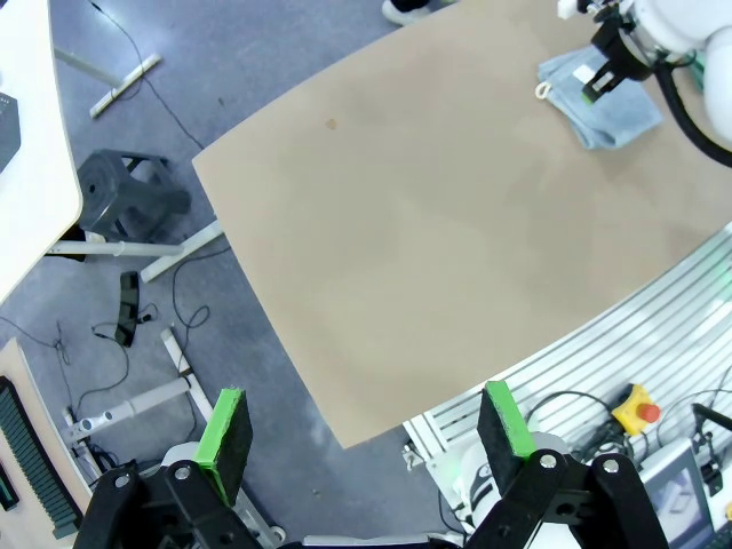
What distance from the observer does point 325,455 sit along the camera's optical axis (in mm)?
1631

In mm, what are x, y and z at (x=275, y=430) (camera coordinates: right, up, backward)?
(-384, -635, -1662)

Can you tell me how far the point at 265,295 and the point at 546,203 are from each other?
1.607 ft

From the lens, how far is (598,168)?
599 mm

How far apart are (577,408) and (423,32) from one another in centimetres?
78.0

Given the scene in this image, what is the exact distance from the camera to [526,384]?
759 millimetres

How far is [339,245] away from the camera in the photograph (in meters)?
0.67

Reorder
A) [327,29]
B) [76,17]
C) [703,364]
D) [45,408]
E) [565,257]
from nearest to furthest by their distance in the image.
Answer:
1. [565,257]
2. [703,364]
3. [45,408]
4. [327,29]
5. [76,17]

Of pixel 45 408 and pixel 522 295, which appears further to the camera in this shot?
pixel 45 408

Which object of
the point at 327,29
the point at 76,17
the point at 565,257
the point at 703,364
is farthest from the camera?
the point at 76,17

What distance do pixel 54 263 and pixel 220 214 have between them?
6.160 feet

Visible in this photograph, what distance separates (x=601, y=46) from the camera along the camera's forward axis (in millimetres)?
412

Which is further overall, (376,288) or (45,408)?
(45,408)

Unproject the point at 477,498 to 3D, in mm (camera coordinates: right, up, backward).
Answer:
(189, -366, -618)

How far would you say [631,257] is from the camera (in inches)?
23.33

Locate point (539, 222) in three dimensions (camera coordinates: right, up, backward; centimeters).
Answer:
(27.8, 9.4, -61.9)

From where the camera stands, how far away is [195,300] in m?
1.70

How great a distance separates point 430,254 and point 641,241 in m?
0.37

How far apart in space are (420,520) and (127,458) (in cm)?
152.5

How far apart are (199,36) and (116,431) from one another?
2068 mm

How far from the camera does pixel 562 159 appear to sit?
60.9 centimetres

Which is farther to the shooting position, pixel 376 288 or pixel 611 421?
pixel 611 421

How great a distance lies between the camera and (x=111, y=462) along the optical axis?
6.059 feet
